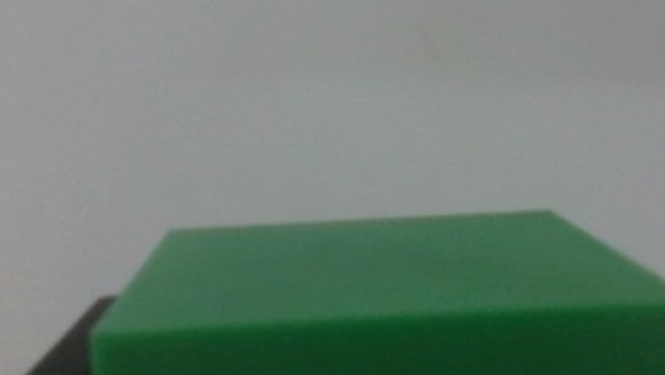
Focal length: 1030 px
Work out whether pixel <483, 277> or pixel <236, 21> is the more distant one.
pixel <236, 21>

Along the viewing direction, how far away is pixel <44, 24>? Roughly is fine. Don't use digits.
twenty-two centimetres

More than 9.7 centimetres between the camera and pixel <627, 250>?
yes

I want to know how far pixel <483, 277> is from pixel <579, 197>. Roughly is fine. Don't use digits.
twelve centimetres

